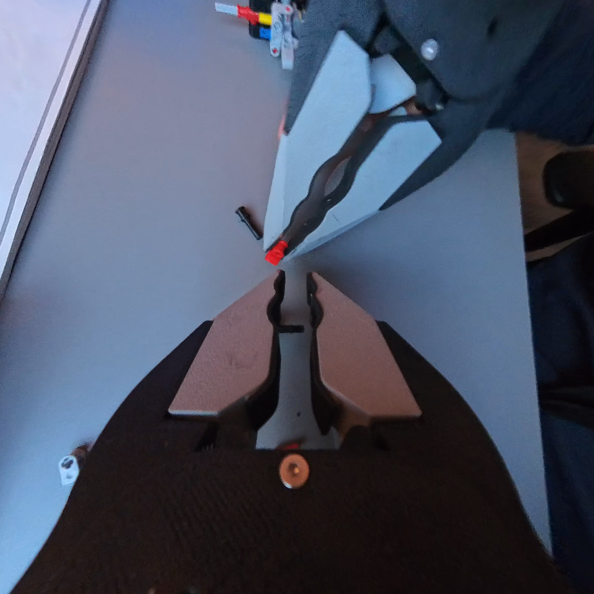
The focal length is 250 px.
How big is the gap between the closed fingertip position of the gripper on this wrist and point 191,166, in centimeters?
10.7

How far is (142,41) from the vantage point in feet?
0.595

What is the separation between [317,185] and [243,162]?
0.057 meters

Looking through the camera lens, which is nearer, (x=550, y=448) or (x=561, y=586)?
(x=561, y=586)

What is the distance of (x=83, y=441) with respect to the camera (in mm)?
132

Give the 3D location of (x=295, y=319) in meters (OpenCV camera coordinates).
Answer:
(-0.001, 0.015, 0.169)

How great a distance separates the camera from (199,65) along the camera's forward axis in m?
0.188

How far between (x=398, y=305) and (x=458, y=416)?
13.1 centimetres

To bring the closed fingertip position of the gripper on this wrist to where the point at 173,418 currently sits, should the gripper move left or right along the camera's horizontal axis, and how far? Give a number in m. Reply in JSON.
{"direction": "left", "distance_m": 0.031}

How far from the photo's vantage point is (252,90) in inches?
7.63

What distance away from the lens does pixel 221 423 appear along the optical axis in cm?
6.3

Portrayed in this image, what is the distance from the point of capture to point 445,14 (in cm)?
9.1

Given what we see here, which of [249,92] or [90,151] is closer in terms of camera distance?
[90,151]

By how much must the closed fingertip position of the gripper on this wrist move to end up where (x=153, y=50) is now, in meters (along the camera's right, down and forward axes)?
(-0.105, -0.165, 0.030)

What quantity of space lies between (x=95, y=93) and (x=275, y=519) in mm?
252

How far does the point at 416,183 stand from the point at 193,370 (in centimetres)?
13.5

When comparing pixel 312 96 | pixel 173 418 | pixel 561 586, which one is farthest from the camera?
pixel 312 96

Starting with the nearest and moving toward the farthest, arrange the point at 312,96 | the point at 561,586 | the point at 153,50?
the point at 561,586 → the point at 312,96 → the point at 153,50

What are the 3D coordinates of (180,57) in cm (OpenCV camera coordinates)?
(-8.7, -17.8, 18.6)

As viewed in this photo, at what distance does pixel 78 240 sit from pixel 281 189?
0.415ft

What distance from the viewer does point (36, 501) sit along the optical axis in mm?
123

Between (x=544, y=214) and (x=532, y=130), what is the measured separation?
141.7 centimetres

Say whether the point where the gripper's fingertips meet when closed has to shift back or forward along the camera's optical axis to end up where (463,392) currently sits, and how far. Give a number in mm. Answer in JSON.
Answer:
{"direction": "forward", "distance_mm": 34}

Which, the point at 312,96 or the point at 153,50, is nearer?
the point at 312,96

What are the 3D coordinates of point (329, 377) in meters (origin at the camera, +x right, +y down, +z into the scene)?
(0.009, 0.024, 0.073)

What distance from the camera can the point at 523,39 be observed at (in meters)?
0.096

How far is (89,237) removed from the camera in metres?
0.151
